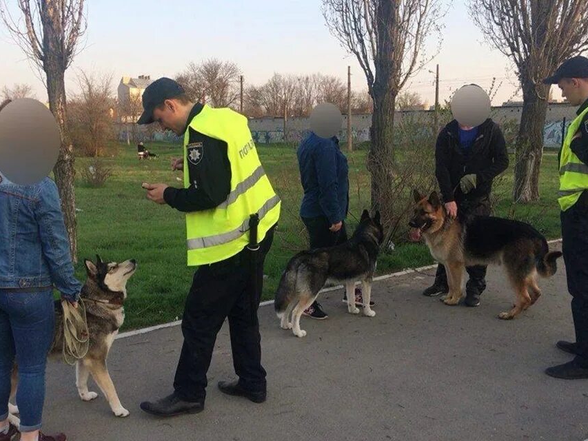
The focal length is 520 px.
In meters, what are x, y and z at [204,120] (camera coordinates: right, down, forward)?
(-0.56, -0.62, 3.22)

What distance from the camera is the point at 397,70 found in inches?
361

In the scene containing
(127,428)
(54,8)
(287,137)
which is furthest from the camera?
(287,137)

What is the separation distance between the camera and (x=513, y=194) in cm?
1123

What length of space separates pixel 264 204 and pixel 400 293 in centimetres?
349

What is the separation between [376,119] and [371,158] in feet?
3.00

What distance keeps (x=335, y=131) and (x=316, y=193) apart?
2.22ft

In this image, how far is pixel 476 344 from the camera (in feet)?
16.2

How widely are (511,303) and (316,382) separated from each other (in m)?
3.13

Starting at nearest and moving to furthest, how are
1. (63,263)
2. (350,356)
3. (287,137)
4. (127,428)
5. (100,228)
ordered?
(63,263) < (127,428) < (350,356) < (287,137) < (100,228)

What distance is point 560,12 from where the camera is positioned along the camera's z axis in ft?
41.6

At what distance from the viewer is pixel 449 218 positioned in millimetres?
6025

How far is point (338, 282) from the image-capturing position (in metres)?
5.35

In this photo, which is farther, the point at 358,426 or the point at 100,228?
the point at 100,228

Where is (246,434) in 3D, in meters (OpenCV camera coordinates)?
(-0.31, 1.39, 3.36)

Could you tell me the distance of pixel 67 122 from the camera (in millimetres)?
6946

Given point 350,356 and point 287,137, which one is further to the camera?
point 287,137

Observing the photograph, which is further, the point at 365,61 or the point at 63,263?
the point at 365,61

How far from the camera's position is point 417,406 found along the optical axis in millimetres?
3751

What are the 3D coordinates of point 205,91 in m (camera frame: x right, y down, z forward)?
(-8.31, -12.07, 48.21)

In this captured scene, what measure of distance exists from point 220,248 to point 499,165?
3.84m

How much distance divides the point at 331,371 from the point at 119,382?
1.71m

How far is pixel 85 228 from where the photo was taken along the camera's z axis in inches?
430
